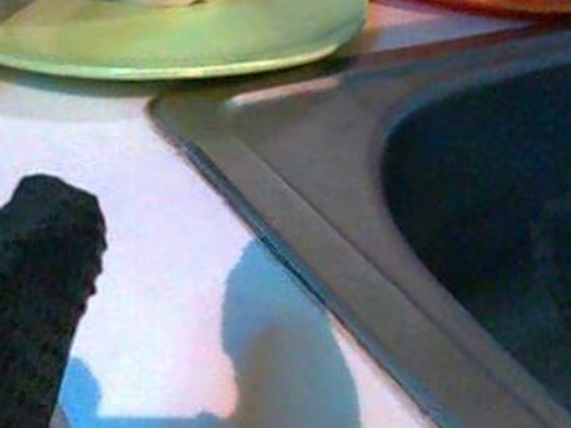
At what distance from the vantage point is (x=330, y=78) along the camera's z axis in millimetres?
288

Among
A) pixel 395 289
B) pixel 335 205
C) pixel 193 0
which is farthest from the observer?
pixel 193 0

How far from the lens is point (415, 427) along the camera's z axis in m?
0.149

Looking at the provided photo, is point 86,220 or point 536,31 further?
point 536,31

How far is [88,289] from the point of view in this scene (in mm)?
97

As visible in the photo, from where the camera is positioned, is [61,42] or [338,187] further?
[61,42]

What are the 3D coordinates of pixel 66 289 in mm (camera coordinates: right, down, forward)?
(-29, 10, 89)

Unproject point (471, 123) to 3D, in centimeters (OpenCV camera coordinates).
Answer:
(8.7, -4.3, 31.6)

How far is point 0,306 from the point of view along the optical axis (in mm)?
71

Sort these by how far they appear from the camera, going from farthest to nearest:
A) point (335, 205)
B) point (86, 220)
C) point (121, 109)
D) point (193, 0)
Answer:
point (193, 0), point (121, 109), point (335, 205), point (86, 220)

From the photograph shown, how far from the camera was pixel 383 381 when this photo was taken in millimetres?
158

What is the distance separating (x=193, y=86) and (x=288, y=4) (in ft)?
0.318

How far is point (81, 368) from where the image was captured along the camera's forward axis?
15.8 cm

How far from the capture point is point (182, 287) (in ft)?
0.594

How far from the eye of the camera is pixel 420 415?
0.496 ft

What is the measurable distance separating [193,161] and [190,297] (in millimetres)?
67

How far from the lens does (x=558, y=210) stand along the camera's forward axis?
95 mm

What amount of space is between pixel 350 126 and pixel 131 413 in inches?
5.78

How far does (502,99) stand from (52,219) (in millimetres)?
280

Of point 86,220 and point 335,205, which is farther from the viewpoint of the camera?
point 335,205

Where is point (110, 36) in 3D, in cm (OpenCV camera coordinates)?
(-7.9, -7.9, 29.5)

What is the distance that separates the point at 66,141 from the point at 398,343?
13.9 centimetres

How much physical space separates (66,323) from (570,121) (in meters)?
0.332
